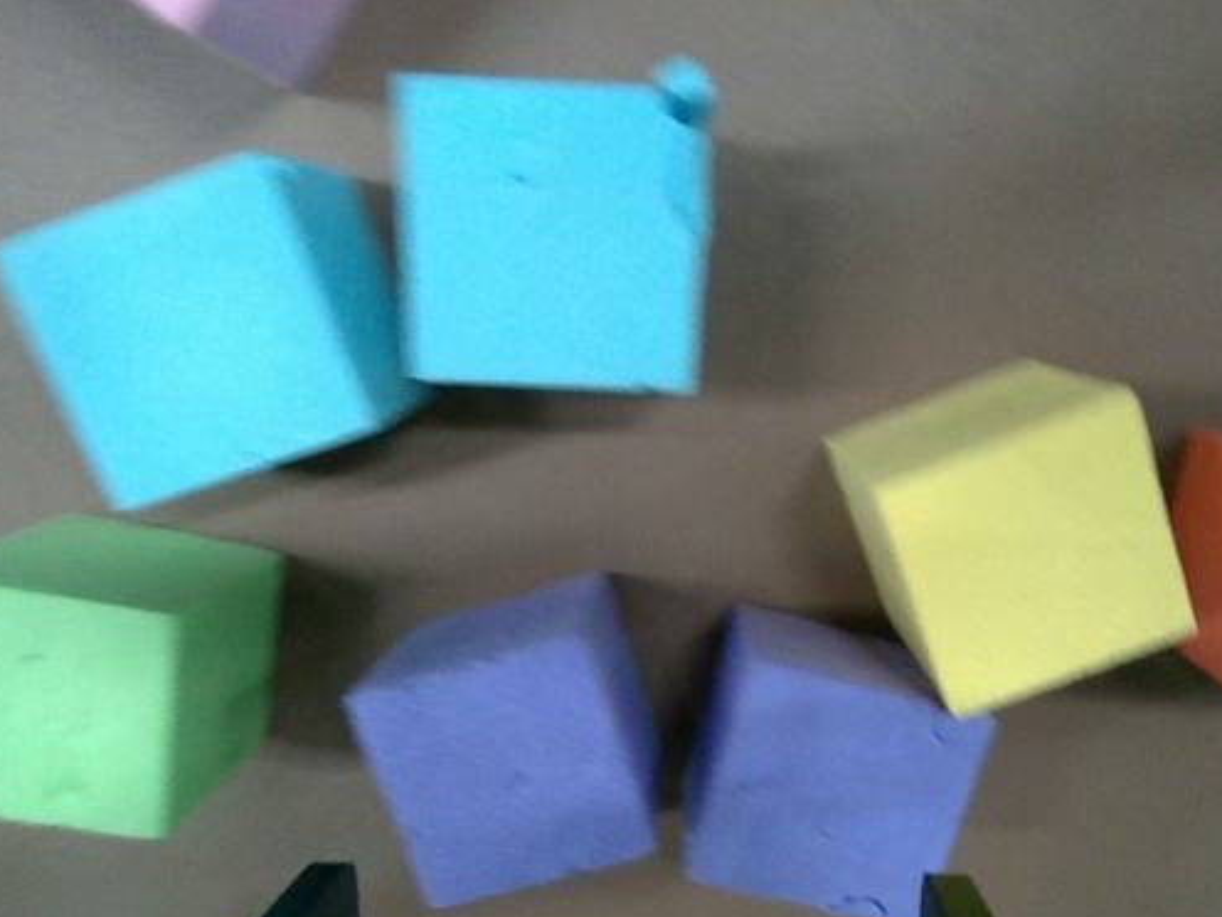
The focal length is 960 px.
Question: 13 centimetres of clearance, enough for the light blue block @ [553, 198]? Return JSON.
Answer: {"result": true}

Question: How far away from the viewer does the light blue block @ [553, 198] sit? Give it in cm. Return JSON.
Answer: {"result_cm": 19.1}

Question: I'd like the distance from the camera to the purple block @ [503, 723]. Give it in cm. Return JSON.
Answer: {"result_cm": 22.3}

